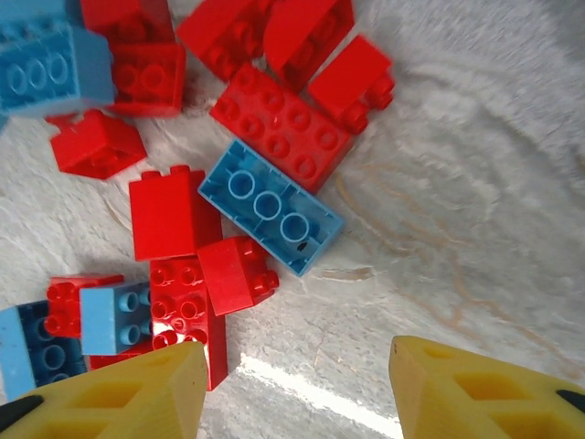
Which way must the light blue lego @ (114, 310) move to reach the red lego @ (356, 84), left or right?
right
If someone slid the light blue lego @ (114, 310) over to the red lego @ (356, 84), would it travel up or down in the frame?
up
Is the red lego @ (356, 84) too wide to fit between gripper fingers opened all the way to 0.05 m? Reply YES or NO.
NO
